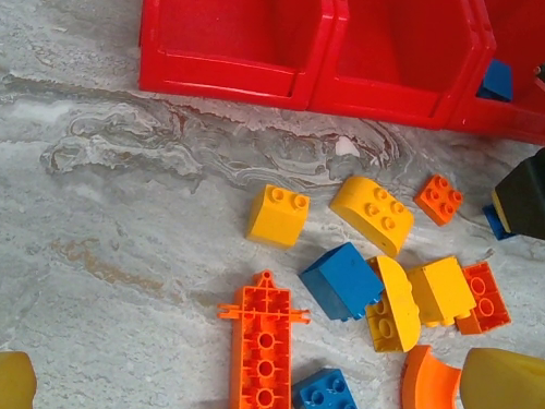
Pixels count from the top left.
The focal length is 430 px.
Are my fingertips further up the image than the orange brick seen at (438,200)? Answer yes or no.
No.
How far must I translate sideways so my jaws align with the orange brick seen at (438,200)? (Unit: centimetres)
Right: 15.7 centimetres.
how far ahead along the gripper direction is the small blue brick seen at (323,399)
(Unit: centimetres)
Around 11.6 centimetres.
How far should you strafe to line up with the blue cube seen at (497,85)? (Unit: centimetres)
Right: 22.1 centimetres.
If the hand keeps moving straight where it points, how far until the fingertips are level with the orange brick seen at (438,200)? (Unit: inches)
Around 9.8 inches.
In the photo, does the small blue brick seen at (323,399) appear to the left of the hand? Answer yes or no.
No.
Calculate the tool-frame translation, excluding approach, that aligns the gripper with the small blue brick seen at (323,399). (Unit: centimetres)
Right: 4.8 centimetres and down: 14.0 centimetres.
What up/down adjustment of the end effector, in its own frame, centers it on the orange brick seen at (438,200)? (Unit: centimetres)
Down: 6.6 centimetres.
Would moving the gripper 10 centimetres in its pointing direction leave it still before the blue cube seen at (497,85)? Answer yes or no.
Yes.
